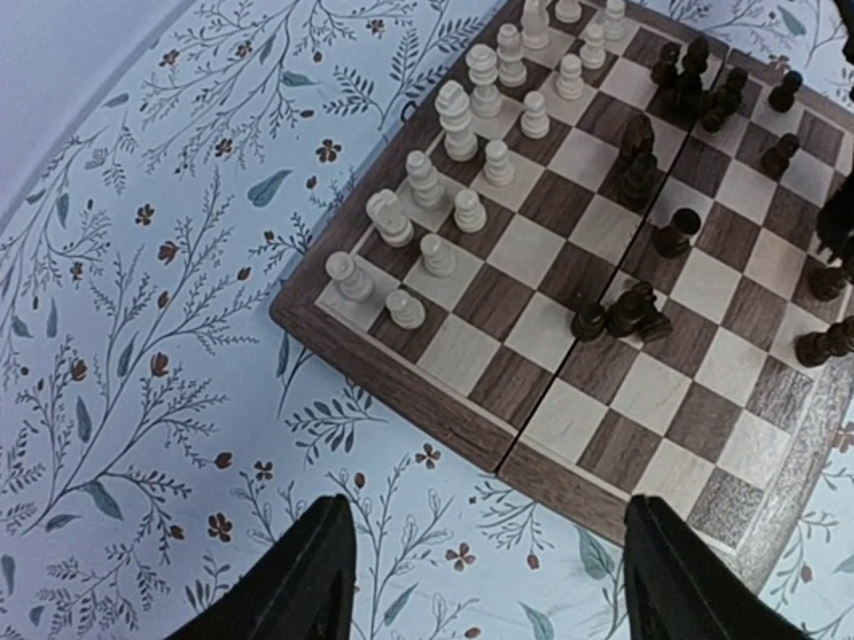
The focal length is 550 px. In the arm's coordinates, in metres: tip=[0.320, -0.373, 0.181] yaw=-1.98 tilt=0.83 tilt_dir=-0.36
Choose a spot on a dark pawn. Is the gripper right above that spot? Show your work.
Dark pawn: at (784, 97)
Where the gripper would land: (509, 485)
Error right in the image: about 0.168 m
Error up in the image: about 0.201 m
Image right, in the arm's axes = (cos(yaw), sin(yaw)) = (cos(-1.98), sin(-1.98)) = (-0.398, -0.917)
Image up, in the arm's axes = (-sin(yaw), cos(yaw)) = (0.917, -0.398)
Move = error right * image right + error up * image up = 0.168 * (-0.398, -0.917) + 0.201 * (0.917, -0.398) = (0.117, -0.234) m
Goal = tip + move = (0.320, -0.373) + (0.117, -0.234) = (0.437, -0.607) m
Distance to move = sqrt(0.117^2 + (-0.234)^2) = 0.262 m
Lined up (within 0.02 m)? 0.262 >= 0.02, so no
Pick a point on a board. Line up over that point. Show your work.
Board: at (705, 418)
Where the gripper would land: (509, 485)
Error right in the image: about 0.092 m
Error up in the image: about 0.026 m
Image right, in the arm's axes = (cos(yaw), sin(yaw)) = (cos(-1.98), sin(-1.98)) = (-0.398, -0.917)
Image up, in the arm's axes = (-sin(yaw), cos(yaw)) = (0.917, -0.398)
Move = error right * image right + error up * image up = 0.092 * (-0.398, -0.917) + 0.026 * (0.917, -0.398) = (-0.013, -0.095) m
Goal = tip + move = (0.320, -0.373) + (-0.013, -0.095) = (0.307, -0.468) m
Distance to move = sqrt((-0.013)^2 + (-0.095)^2) = 0.096 m
Already lined up (within 0.02 m)? 0.096 >= 0.02, so no
